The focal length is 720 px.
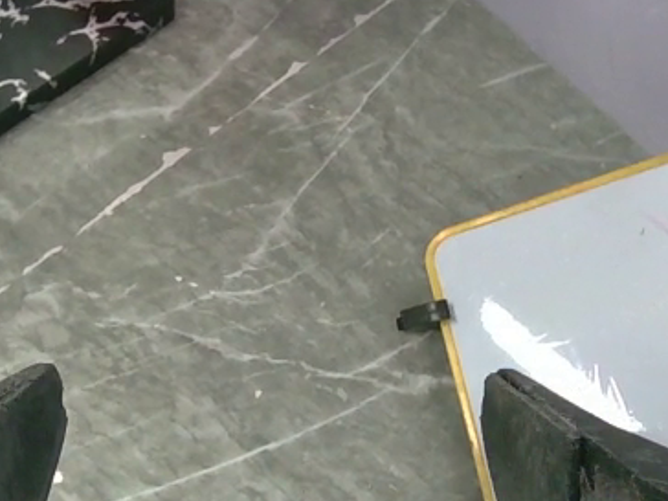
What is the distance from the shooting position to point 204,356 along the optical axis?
45.8 cm

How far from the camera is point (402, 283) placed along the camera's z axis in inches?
19.74

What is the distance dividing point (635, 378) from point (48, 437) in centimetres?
36.3

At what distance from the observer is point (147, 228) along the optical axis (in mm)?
485

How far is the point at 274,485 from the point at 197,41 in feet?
1.082

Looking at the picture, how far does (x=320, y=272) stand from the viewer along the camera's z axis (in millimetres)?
494

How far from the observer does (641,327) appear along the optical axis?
419 millimetres

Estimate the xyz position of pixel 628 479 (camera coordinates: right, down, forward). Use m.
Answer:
(0.036, 0.028, 0.087)

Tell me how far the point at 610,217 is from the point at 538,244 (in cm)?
4.4

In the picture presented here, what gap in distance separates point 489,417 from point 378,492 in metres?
0.323

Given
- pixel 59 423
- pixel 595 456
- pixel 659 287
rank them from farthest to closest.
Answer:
pixel 659 287, pixel 59 423, pixel 595 456

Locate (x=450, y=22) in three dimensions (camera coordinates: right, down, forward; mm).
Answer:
(93, -183, 598)

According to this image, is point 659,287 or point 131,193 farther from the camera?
point 131,193

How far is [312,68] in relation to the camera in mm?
558

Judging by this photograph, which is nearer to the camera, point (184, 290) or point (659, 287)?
point (659, 287)

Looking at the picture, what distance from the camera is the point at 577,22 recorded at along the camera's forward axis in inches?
22.01

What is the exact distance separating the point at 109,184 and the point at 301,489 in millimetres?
241

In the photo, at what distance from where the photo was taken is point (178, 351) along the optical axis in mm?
456

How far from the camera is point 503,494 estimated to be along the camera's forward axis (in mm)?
132

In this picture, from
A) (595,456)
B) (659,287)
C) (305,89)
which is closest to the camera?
(595,456)

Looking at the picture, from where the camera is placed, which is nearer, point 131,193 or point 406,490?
point 406,490

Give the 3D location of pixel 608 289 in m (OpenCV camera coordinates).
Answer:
(0.161, 0.023, 0.431)

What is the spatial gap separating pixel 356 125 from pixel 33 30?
24.0 cm
